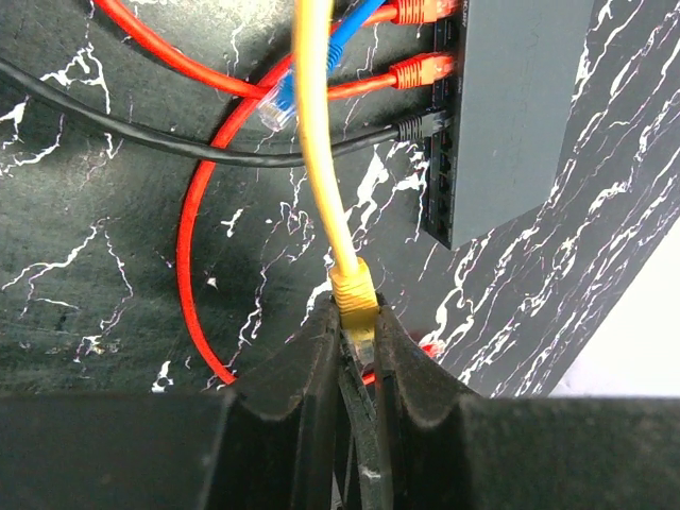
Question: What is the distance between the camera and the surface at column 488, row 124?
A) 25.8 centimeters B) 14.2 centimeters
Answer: A

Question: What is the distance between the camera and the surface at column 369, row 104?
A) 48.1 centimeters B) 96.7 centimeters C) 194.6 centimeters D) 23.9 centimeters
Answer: D

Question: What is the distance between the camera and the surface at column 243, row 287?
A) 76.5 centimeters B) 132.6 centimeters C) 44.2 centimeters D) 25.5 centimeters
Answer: D

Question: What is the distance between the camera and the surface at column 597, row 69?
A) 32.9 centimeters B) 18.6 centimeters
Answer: A

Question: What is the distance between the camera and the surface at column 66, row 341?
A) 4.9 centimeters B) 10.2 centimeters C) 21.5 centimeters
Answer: C

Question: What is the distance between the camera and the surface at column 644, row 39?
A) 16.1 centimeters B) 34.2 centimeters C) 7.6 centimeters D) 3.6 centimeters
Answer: B

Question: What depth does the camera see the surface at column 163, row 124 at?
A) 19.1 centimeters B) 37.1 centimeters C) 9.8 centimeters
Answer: A

